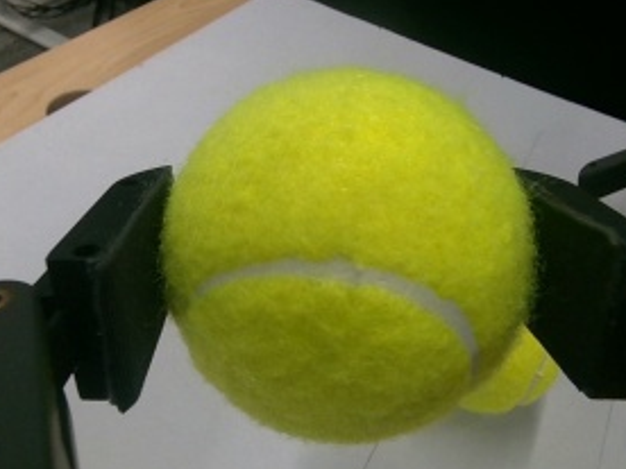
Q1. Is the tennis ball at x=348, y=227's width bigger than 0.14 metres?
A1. no

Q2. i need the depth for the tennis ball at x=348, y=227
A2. approx. 2.8 inches

